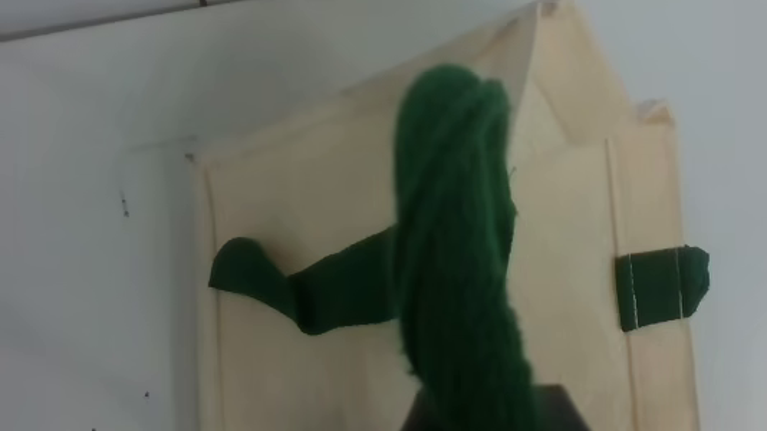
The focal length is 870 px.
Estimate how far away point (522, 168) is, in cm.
46.3
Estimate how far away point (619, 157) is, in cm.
47.5
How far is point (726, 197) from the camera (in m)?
0.498
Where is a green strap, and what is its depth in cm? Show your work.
Pixel: (662, 283)
Opposite edges: (658, 249), (669, 319)
Apparent size = √((669 - 658)² + (319 - 249)²) = 71 px
Real size ≈ 3.7 cm
Distance = focal length · real size / apparent size = 870 · 3.7 / 71 = 45.3 cm
